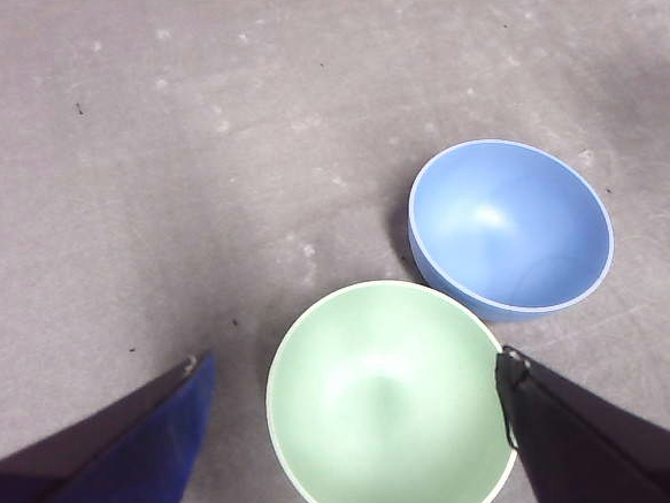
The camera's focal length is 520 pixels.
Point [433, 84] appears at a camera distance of 554 mm.
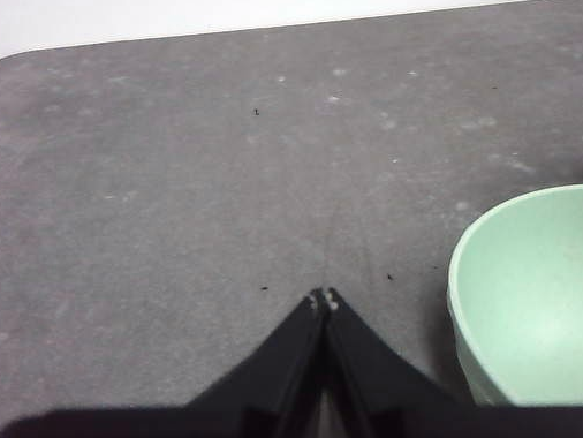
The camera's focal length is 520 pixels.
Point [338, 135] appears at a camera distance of 462 mm.
